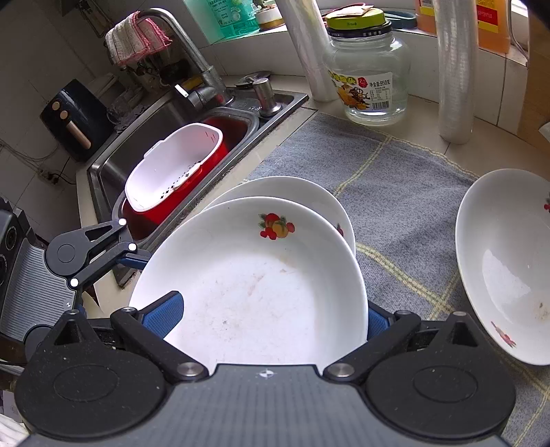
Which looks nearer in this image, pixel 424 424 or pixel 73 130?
pixel 424 424

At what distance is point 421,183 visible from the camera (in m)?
0.23

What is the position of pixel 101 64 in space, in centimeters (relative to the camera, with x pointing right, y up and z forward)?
(-102.2, 106.4, 106.7)

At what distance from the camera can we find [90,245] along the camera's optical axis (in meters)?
0.19

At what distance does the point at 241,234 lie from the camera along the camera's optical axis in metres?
0.18

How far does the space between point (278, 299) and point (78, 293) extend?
16.1 cm

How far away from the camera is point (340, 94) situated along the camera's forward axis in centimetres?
29.1

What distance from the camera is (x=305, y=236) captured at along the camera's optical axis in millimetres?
159

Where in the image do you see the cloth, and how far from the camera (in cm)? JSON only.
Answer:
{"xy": [395, 196], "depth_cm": 23.3}

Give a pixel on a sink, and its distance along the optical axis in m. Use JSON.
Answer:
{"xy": [137, 144], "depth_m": 0.752}

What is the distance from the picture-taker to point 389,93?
24.8 cm

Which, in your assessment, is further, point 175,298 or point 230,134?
point 230,134

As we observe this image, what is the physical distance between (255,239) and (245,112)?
13.75 inches

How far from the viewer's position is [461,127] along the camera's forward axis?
8.49 inches

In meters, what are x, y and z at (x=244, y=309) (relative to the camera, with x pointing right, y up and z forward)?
(-0.015, -0.050, 0.171)

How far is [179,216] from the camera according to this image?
34.0 cm

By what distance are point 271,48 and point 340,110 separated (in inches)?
9.69

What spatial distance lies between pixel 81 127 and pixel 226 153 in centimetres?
73.8

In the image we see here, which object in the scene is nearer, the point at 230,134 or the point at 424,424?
the point at 424,424
